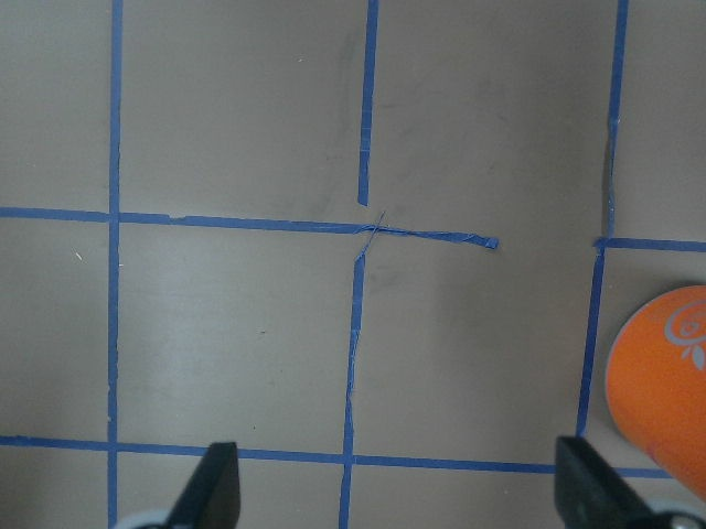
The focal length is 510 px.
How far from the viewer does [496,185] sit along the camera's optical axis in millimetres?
499

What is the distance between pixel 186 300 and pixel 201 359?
63 millimetres

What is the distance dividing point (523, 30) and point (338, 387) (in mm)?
391

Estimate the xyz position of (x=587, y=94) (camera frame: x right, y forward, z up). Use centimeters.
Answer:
(22.3, 48.9, 16.5)

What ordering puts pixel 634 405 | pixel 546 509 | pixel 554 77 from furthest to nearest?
1. pixel 546 509
2. pixel 554 77
3. pixel 634 405

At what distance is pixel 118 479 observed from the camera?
0.54 metres

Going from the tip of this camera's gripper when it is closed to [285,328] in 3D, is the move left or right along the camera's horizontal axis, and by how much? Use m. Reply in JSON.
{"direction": "left", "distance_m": 0.082}

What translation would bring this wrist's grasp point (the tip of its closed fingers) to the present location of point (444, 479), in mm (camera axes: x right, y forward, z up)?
(81, 374, -166)

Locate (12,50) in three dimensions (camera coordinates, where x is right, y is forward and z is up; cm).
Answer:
(-32.8, 48.7, 20.7)

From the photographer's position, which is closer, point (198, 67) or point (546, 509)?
point (198, 67)

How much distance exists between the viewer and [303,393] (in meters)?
0.53

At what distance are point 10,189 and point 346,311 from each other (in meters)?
0.35

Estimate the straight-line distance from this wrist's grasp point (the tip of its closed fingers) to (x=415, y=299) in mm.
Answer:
356

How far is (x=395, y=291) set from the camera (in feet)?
1.68

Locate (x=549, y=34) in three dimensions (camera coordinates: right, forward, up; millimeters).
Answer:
(184, 483, 219)

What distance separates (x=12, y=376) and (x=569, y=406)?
573 millimetres

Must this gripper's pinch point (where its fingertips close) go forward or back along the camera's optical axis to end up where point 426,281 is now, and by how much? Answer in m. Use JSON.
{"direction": "forward", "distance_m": 0.350}

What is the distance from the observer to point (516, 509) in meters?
0.54

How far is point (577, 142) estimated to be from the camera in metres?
0.49

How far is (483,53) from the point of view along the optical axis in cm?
48.5

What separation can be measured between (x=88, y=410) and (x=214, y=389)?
5.25 inches

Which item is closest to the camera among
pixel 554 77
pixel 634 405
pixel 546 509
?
pixel 634 405

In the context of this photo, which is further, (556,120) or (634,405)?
(556,120)

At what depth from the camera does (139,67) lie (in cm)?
48.8

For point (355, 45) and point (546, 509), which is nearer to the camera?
point (355, 45)

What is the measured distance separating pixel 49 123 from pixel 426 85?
0.37m

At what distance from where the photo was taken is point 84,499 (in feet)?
1.77
